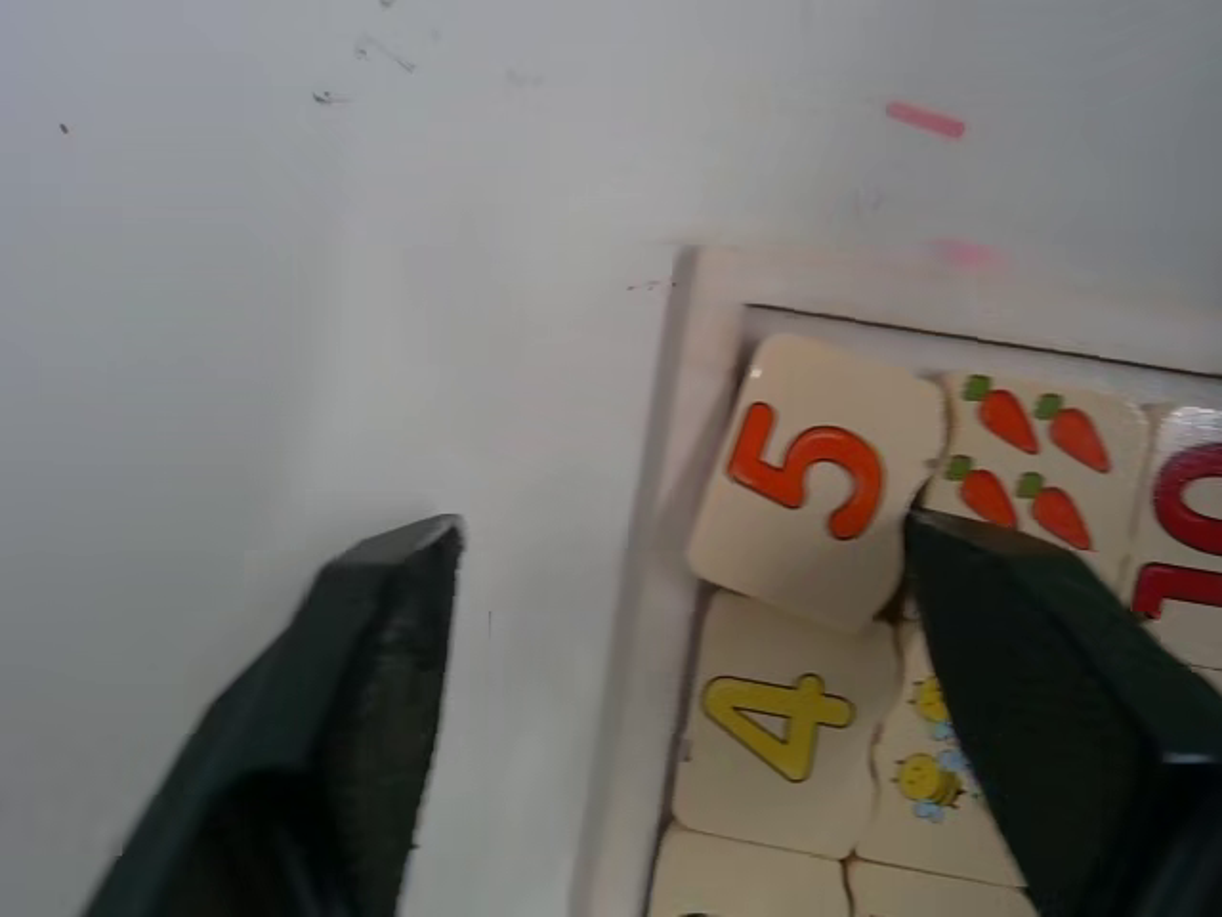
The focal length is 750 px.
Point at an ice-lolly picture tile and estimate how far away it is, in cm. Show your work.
Pixel: (837, 434)
Opposite edges: (779, 606), (862, 357)
Size in the image = √((862 - 779)² + (606 - 357)²) = 262 px
Real size ≈ 3.8 cm
Depth = focal length × real size / size in the image = 750 × 3.8 / 262 = 10.9 cm
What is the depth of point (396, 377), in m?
0.115
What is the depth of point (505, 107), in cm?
11.1
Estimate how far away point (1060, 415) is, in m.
0.108
